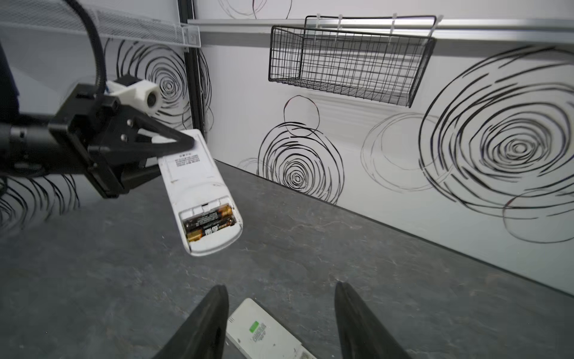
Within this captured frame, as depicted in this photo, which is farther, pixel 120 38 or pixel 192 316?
pixel 120 38

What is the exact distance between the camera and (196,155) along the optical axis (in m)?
0.23

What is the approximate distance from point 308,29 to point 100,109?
1.491ft

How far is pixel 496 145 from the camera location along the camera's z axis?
0.41 m

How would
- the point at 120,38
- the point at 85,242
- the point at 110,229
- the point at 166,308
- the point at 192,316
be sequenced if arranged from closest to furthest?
1. the point at 192,316
2. the point at 166,308
3. the point at 85,242
4. the point at 110,229
5. the point at 120,38

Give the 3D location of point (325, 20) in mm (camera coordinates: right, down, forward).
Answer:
(99, -330, 448)

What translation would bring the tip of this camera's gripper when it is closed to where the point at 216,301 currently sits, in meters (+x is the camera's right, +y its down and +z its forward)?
(-0.024, -0.006, -0.016)

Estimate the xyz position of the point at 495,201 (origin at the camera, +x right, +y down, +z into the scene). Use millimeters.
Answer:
(475, 48, 443)

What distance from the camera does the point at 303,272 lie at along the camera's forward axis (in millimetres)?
394

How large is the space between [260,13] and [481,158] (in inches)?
25.27

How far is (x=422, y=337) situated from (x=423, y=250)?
0.673 feet

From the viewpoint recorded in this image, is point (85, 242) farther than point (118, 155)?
Yes

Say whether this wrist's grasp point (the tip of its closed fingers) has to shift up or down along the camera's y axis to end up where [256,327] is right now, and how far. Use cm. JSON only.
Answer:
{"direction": "down", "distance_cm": 15.0}

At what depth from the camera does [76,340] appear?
27.2 cm

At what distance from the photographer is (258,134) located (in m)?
0.71

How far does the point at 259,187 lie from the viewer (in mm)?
647

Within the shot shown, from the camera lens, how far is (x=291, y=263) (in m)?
0.41

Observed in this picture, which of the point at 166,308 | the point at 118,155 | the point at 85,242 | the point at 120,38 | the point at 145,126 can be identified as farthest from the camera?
the point at 120,38

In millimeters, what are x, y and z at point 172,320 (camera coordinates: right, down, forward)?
(-163, 200, 303)

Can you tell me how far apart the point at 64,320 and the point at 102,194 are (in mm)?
221

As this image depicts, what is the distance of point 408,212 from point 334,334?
14.85 inches

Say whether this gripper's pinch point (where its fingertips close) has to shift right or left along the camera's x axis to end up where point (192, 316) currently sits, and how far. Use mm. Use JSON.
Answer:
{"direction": "left", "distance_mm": 30}

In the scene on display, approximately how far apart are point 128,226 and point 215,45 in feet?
1.91

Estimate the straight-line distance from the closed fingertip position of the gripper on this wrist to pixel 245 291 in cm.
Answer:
29.4

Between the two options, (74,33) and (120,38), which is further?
(120,38)

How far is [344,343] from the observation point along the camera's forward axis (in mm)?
82

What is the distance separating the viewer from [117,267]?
1.207 ft
